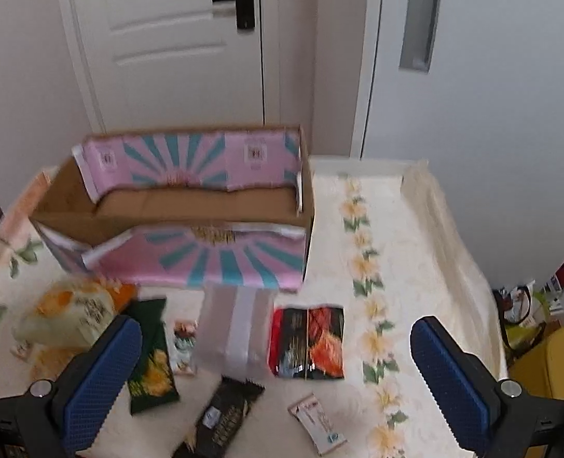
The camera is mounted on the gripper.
Is the white door seen at x=170, y=5 less than 40 cm away from where the picture was taken? no
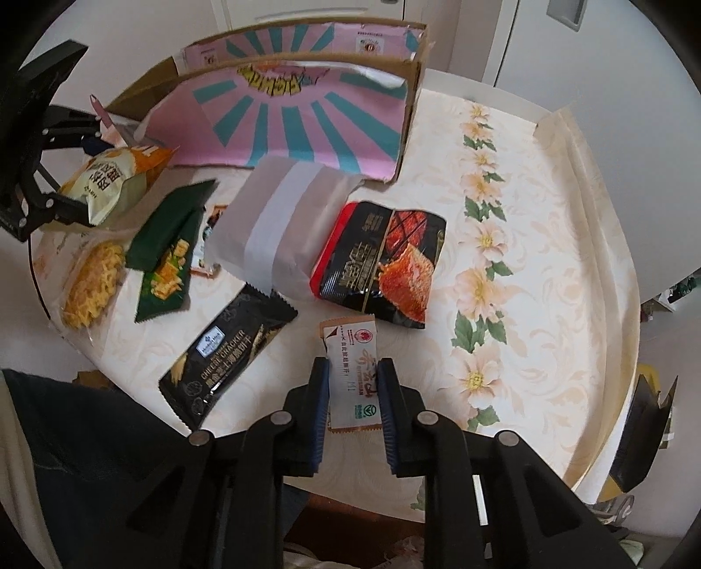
Is the green packet seen at x=167, y=254 less than 10 cm away from where the picture was taken? no
